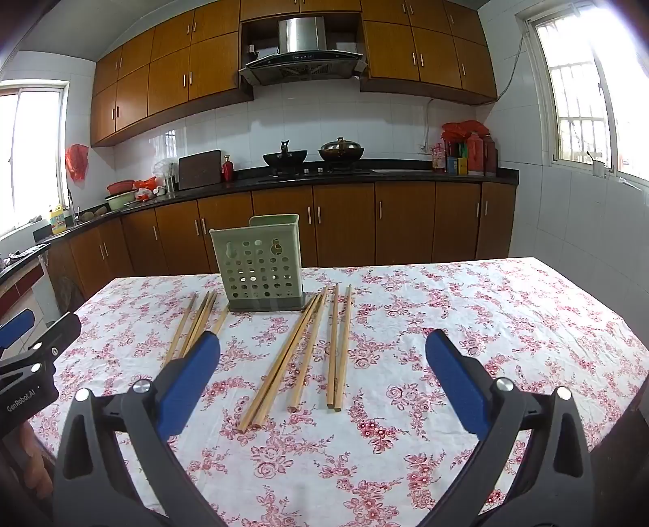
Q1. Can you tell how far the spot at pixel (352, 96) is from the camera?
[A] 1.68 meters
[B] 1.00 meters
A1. [A] 1.68 meters

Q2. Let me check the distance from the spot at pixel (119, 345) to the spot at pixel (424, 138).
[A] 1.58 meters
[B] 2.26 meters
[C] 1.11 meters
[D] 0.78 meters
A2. [B] 2.26 meters

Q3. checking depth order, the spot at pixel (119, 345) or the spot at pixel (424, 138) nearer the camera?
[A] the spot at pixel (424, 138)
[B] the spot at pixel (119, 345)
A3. [B] the spot at pixel (119, 345)

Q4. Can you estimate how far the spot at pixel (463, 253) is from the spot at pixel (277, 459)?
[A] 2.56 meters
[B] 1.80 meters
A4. [B] 1.80 meters

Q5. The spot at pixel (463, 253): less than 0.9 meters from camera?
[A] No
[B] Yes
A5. [A] No

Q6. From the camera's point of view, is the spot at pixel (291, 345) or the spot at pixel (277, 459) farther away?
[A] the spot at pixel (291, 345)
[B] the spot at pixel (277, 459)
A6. [A] the spot at pixel (291, 345)

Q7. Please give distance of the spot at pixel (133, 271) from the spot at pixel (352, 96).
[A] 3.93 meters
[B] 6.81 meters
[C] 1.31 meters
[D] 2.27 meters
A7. [D] 2.27 meters

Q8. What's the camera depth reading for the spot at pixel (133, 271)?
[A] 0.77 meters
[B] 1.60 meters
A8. [B] 1.60 meters

